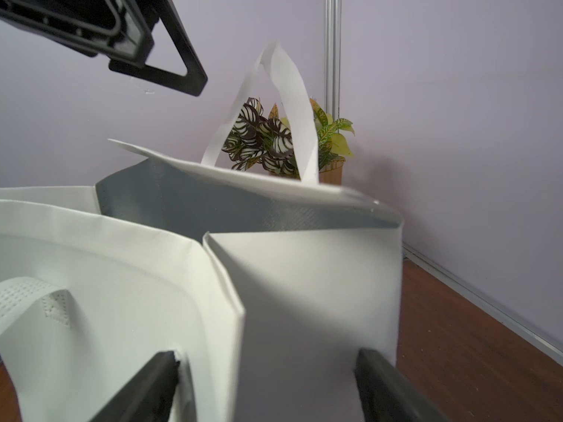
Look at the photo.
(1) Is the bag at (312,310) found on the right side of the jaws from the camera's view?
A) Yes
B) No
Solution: A) Yes
